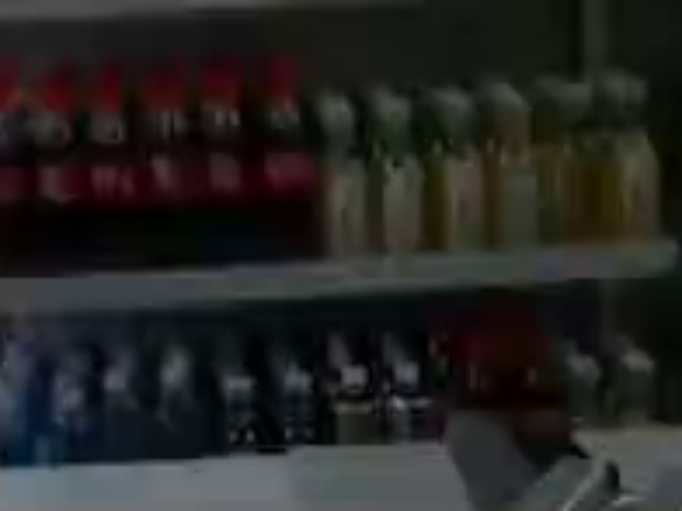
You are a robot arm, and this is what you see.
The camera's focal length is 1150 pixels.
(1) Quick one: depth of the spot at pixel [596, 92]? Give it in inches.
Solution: approx. 58.8 in
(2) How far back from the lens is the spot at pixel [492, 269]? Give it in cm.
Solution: approx. 144.6 cm
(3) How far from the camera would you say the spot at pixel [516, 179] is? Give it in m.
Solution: approx. 1.461 m
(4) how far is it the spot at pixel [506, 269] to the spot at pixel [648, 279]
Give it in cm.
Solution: approx. 27.7 cm
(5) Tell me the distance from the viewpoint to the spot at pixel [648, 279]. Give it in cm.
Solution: approx. 163.1 cm
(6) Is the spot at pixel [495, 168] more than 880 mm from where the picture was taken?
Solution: yep
